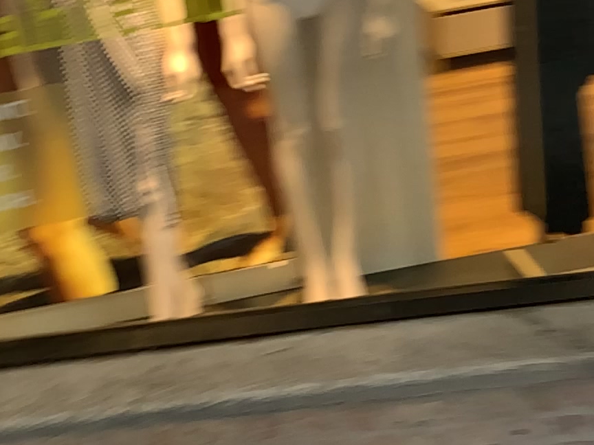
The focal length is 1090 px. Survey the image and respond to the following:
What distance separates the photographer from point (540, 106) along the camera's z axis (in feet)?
9.59

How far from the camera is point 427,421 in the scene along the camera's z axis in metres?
2.45

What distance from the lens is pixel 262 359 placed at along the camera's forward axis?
2580 millimetres

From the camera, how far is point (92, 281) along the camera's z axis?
2.86 m

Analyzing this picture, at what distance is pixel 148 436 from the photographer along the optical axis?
2424 millimetres

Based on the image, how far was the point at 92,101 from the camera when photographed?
2883 millimetres

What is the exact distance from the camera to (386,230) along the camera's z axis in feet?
14.8

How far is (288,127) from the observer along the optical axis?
10.4 ft
